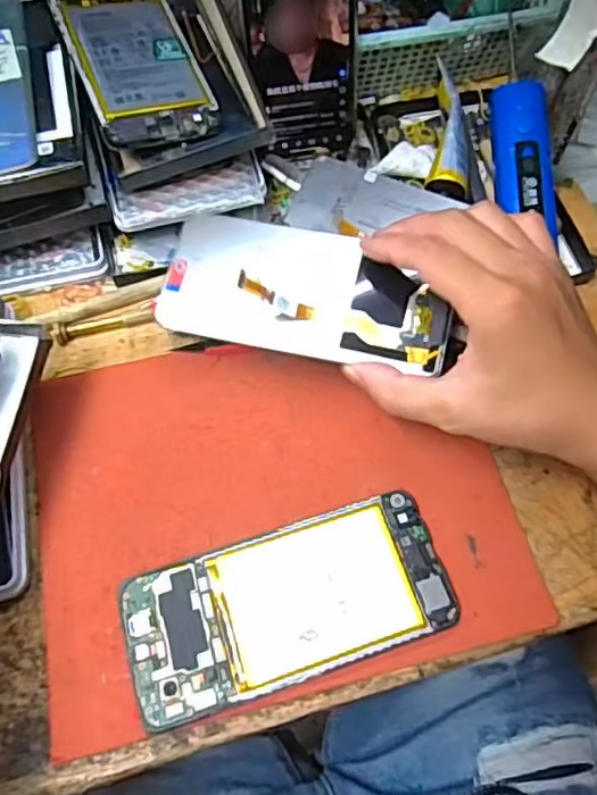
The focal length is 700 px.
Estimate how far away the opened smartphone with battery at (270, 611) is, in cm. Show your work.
Edges: (130, 664), (439, 557)
Physical size ≈ 16.8 cm
Size in pixels = √((439 - 130)² + (664 - 557)²) = 327 px
Distance from the camera = focal length × physical size / size in pixels = 700 × 16.8 / 327 = 36.0 cm
